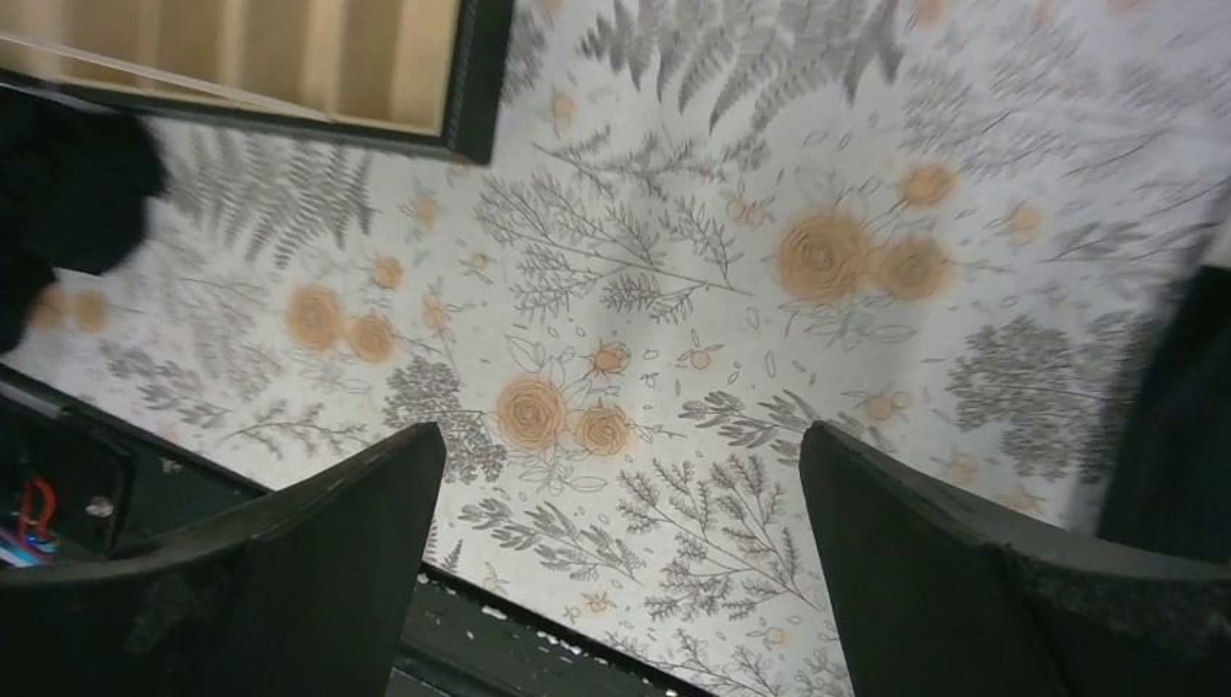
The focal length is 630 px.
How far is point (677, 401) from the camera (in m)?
0.327
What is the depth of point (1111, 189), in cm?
27.2
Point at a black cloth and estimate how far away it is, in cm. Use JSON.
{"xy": [83, 173], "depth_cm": 36.1}
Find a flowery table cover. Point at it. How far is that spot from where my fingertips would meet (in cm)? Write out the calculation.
Where the fingertips would meet: pixel (618, 433), depth ~ 14.9 cm
Flowery table cover: pixel (835, 209), depth ~ 30.0 cm
Forward = object depth - fingertip depth = 30.0 - 14.9 = 15.1 cm
Right of the fingertips ~ 10.3 cm
Down from the fingertips ~ -8.8 cm
Straight-line distance = sqrt(forward**2 + right**2 + down**2) = sqrt(15.1**2 + 10.3**2 + (-8.8)**2) = 20.3 cm
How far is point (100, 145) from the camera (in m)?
0.369
